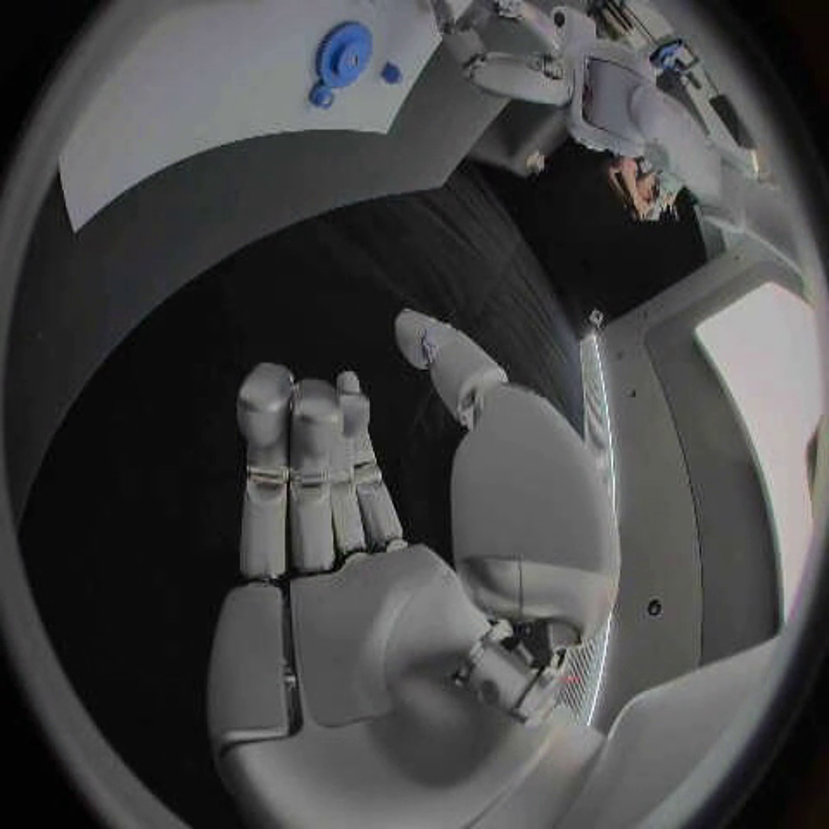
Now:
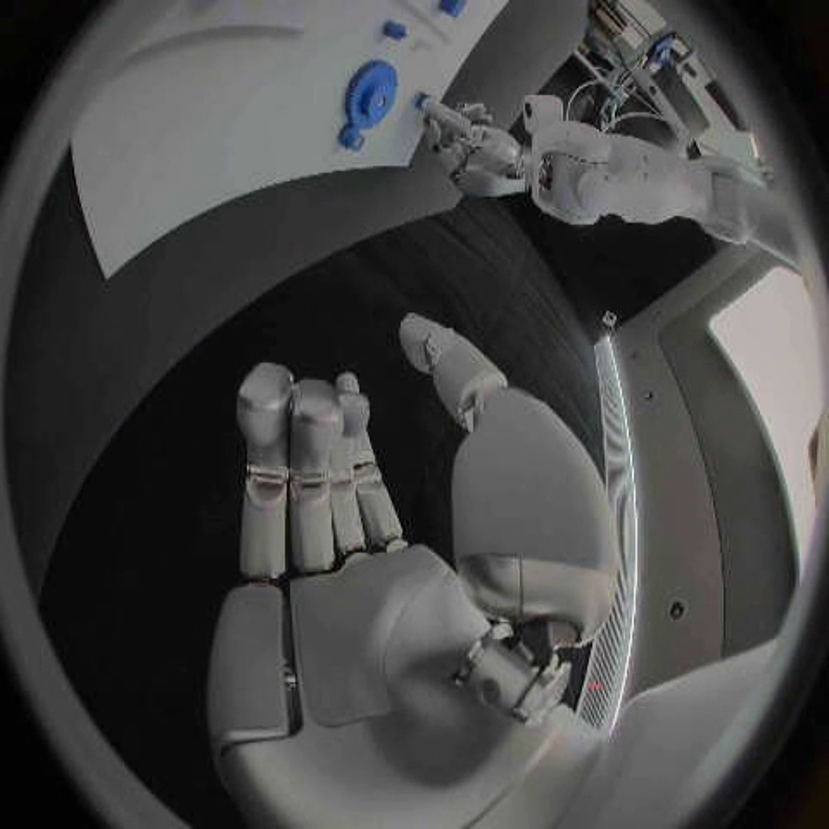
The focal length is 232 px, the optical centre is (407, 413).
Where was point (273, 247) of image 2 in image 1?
[240, 207]
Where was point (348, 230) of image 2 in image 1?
[322, 196]
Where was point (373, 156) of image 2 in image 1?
[347, 118]
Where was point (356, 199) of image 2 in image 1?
[331, 164]
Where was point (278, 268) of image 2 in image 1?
[246, 230]
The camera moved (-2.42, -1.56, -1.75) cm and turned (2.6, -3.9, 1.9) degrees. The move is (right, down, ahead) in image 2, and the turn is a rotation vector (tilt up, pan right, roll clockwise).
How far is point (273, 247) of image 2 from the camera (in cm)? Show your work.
Same point in image 1: (240, 207)
Lens distortion: too large to triangulate
Depth by eye ≈ 22.4 cm
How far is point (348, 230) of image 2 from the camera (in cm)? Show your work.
Same point in image 1: (322, 196)
Lens distortion: too large to triangulate
Depth by eye ≈ 33.5 cm
